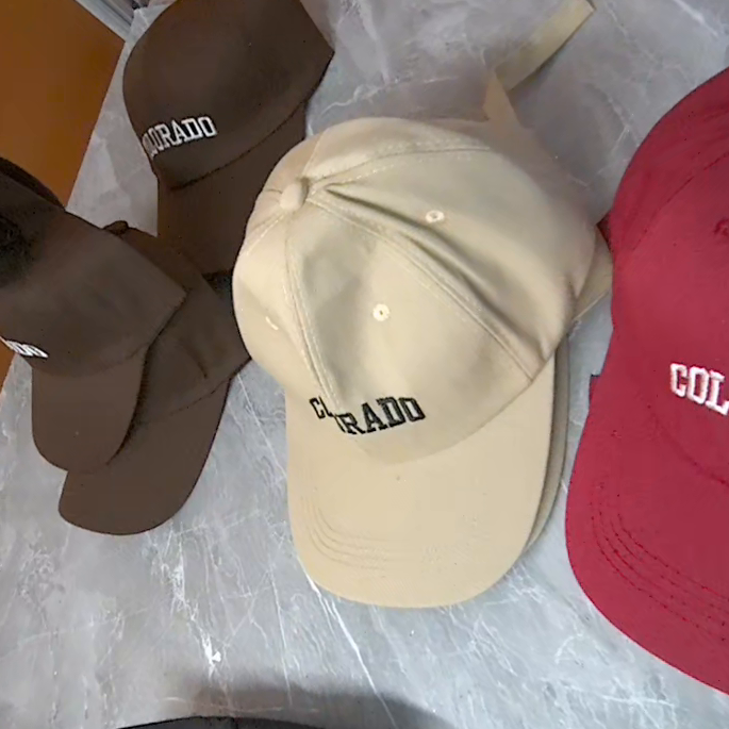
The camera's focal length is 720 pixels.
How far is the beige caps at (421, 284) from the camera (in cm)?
34.5
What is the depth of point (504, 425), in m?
0.386
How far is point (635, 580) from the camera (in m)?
0.316
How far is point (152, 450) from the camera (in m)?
0.544
